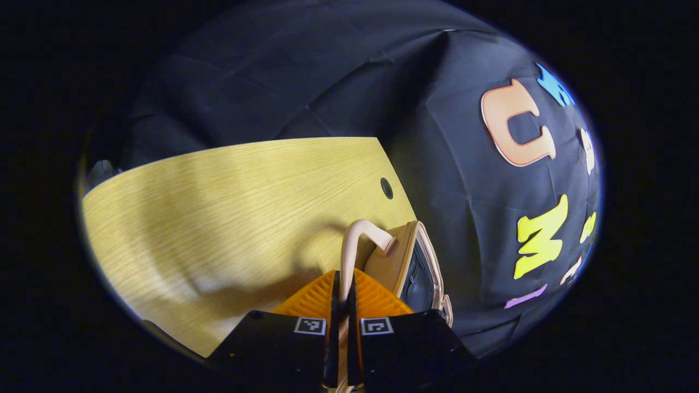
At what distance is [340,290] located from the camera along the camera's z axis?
0.334 feet

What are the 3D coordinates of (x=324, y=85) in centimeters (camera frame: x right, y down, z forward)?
(-6.7, -37.2, 39.9)

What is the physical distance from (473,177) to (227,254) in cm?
54.3

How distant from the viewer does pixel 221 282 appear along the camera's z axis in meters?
0.073

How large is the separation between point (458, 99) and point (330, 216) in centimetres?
48.7

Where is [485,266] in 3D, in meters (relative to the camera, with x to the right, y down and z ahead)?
(0.507, 0.279, 0.448)

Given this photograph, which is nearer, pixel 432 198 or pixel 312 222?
pixel 312 222

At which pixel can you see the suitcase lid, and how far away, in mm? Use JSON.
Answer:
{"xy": [406, 256], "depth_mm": 150}

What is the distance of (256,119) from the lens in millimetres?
433

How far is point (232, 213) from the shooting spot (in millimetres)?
97

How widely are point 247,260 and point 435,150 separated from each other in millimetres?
490

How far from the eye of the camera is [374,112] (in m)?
0.450

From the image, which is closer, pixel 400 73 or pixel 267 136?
pixel 400 73

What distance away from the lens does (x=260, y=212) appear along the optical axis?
0.381 ft

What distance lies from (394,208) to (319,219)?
0.233 m

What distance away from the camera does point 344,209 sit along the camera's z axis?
20.6 centimetres

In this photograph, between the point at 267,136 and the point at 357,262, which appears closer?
the point at 357,262

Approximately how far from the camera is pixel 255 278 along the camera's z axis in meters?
0.093
